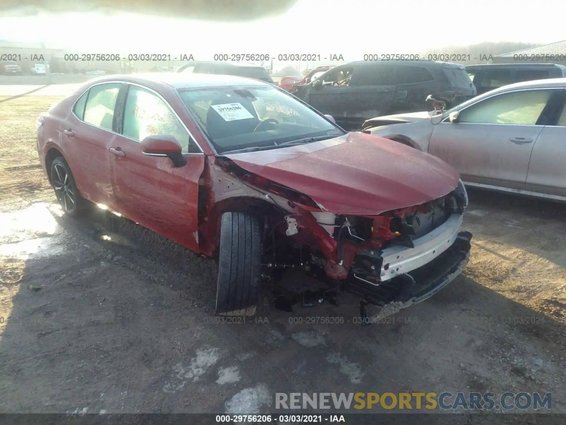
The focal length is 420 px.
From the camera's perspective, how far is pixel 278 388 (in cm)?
238

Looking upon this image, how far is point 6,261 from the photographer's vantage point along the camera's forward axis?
12.6 feet

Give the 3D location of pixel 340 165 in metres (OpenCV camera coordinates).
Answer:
(0.39, -0.32, 2.84)

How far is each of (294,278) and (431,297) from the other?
1.12 meters

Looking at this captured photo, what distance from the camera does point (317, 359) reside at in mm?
2637

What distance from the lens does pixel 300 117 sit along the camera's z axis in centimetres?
389

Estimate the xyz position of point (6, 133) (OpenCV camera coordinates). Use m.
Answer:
(-6.36, -1.81, 9.54)

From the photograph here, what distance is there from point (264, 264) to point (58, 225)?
2.98 metres

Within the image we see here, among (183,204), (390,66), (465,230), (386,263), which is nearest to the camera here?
(386,263)

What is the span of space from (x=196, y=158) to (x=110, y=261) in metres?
1.53

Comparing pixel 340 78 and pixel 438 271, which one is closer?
pixel 438 271

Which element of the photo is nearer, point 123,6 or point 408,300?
point 408,300

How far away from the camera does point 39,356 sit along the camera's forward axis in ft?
8.62

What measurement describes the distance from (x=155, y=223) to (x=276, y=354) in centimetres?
157

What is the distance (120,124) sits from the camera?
372cm

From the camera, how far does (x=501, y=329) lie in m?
2.89

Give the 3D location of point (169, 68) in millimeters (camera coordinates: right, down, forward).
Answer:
(-7429, -9371, 27062)

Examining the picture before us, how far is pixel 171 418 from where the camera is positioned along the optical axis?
2.18 m

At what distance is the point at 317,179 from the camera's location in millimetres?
2605

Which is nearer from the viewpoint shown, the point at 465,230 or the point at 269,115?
the point at 269,115

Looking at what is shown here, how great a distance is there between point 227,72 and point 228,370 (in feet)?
36.3

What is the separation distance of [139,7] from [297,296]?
352 inches

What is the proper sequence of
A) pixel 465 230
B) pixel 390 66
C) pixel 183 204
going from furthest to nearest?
pixel 390 66
pixel 465 230
pixel 183 204
